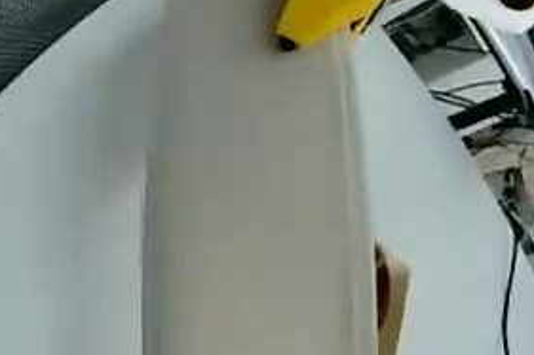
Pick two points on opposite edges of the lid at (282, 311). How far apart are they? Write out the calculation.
True size: about 5.8 cm
Edge pixels: (143, 311), (375, 311)
Size in pixels = 375 - 143 = 232 px
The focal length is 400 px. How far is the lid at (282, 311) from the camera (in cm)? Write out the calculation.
Distance from the camera = focal length * true size / size in pixels = 400 * 5.8 / 232 = 10.0 cm
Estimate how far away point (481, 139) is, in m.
2.061
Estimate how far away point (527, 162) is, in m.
1.878
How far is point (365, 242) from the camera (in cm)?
9.9
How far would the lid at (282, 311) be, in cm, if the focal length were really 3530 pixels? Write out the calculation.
Distance from the camera = focal length * true size / size in pixels = 3530 * 5.8 / 232 = 88.2 cm
